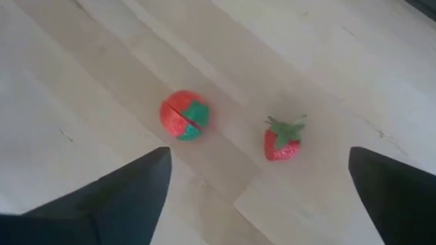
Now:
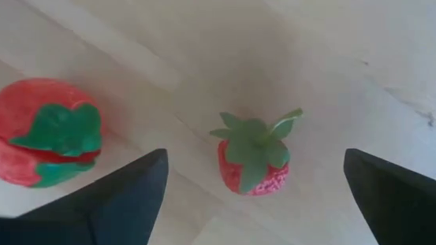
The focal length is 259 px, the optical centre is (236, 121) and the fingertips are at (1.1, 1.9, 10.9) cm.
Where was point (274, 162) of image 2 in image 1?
[292, 138]
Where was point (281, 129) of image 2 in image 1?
[297, 124]
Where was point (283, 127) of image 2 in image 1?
[298, 123]
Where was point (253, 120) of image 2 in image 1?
[283, 123]
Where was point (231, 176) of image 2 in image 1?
[270, 144]
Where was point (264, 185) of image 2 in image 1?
[286, 150]
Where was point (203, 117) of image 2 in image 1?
[256, 120]
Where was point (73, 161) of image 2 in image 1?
[198, 129]
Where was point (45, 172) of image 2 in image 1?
[188, 130]
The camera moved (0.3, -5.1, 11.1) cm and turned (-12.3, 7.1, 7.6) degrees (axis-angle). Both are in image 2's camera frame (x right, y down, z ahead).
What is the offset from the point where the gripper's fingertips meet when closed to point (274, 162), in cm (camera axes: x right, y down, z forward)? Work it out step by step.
Match in image 1: (292, 138)
Lens distortion: small
With the camera's turn undone = (292, 138) rotated by (12.3, -7.1, -7.6) degrees = (258, 77)
Shift in y = 77 - 162 = -85 px
Pixels from centre = 77 - 121 = -44 px
Depth = (focal length * move down - pixels from centre * move ahead) / shift = (259 * (-5.1) - (-44) * 11.1) / (-85) = (-1320.9 - (-488.4)) / (-85) = -832.5 / (-85) = 9.8 cm
Right of the camera = (x - centre x) * depth / focal length = (274 - 236) * 9.8 / 259 = 1.4 cm
Down from the camera = (y - centre y) * depth / focal length = (162 - 121) * 9.8 / 259 = 1.6 cm
From the fingertips = (right, down, depth) - fingertips = (1.4, 1.6, 9.8) - (1.1, 1.9, 10.9) = (0.3, -0.3, -1.1) cm
Between the fingers? yes
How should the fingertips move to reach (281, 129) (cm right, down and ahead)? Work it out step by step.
Match in image 1: (297, 124)
Lens distortion: small
With the camera's turn undone = (297, 124) rotated by (12.3, -7.1, -7.6) degrees = (261, 62)
Shift in y = 62 - 129 = -67 px
Pixels from centre = 62 - 121 = -59 px
Depth = (focal length * move down - pixels from centre * move ahead) / shift = (259 * (-5.1) - (-59) * 11.1) / (-67) = (-1320.9 - (-654.9)) / (-67) = -666 / (-67) = 9.9 cm
Right of the camera = (x - centre x) * depth / focal length = (281 - 236) * 9.9 / 259 = 1.7 cm
Down from the camera = (y - centre y) * depth / focal length = (129 - 121) * 9.9 / 259 = 0.3 cm
From the fingertips = (right, down, depth) - fingertips = (1.7, 0.3, 9.9) - (1.1, 1.9, 10.9) = (0.6, -1.6, -1.0) cm
Between the fingers? no
